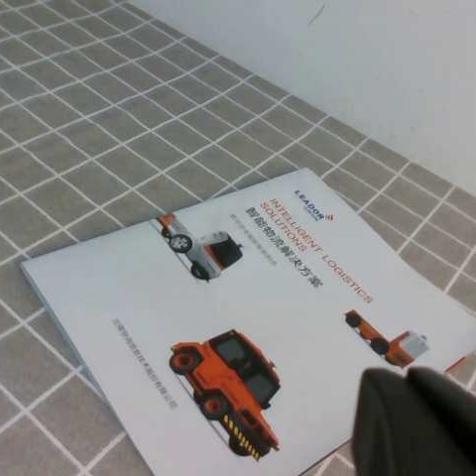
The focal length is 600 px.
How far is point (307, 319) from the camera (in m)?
0.435
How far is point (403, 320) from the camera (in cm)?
45.8
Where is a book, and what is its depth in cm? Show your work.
Pixel: (245, 318)
Edge pixels: (190, 207), (347, 441)
Span in the image = √((347 − 190)² + (441 − 207)²) = 282 px
Real span ≈ 21.3 cm
Distance = focal length × real span ÷ span in the image = 600 × 21.3 ÷ 282 = 45.3 cm
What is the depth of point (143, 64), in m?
0.644
